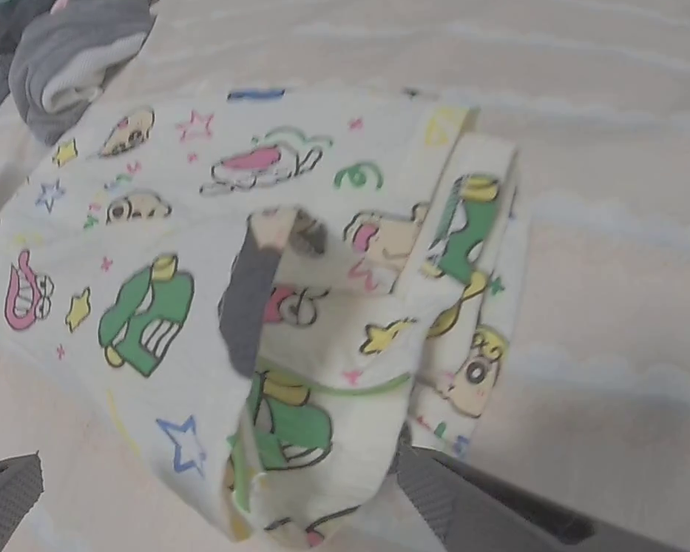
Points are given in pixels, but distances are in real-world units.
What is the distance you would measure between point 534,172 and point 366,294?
0.12 metres

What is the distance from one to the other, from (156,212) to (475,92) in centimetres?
20.4

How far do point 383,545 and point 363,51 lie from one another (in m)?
0.29

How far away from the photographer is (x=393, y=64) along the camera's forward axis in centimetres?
25.4

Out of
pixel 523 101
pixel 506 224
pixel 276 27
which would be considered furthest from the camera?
pixel 276 27

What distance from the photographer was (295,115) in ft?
0.63

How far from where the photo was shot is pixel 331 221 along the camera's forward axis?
17.1 cm

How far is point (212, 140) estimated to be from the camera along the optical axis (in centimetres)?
19.3

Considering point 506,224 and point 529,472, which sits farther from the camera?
point 506,224

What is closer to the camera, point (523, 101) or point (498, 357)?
point (498, 357)

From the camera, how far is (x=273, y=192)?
17.5 cm

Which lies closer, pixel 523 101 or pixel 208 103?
pixel 208 103

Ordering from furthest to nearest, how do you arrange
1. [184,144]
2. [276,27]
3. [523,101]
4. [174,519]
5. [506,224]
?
[276,27] > [523,101] > [184,144] > [506,224] > [174,519]

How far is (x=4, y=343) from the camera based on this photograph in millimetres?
185

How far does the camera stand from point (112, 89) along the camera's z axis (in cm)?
31.5

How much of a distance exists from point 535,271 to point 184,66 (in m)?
0.32

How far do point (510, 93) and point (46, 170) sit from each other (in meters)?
0.31

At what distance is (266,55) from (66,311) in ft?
0.82

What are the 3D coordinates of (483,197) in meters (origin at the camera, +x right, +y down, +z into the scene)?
(0.060, -0.032, 0.166)

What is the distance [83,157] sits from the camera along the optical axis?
20.2cm

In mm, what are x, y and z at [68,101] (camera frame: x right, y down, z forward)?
(-266, -183, 294)

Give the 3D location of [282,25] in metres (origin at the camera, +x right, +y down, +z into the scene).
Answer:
(-0.042, -0.223, 0.305)

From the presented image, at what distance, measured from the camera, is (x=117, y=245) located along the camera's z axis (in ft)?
0.50
